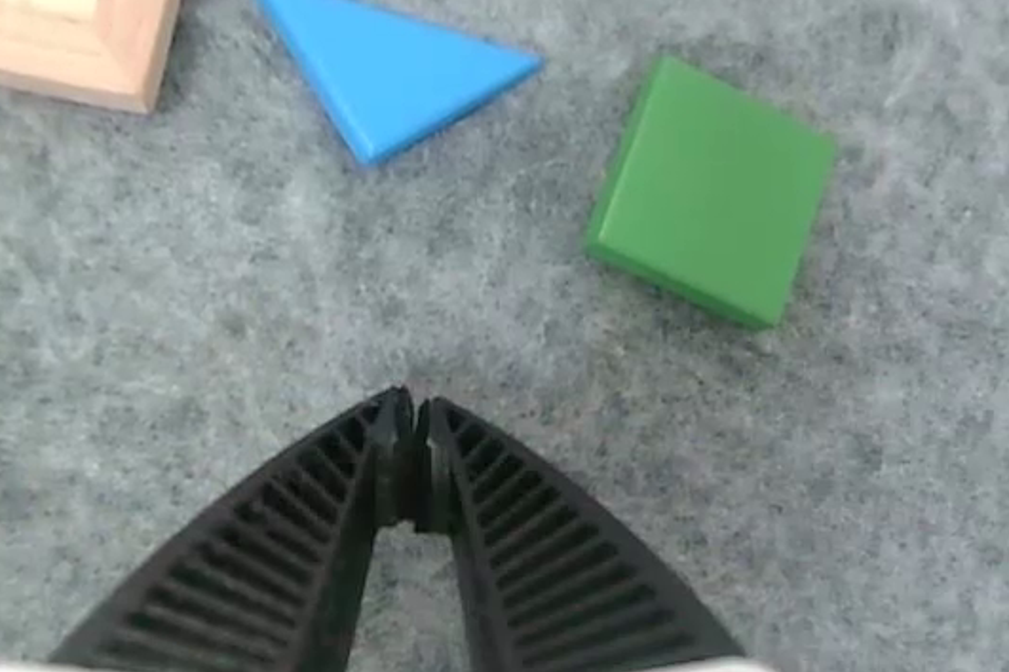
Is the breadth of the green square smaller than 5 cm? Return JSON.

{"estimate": true}

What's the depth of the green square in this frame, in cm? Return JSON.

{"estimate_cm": 14.3}

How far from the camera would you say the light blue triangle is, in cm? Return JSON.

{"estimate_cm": 13.6}

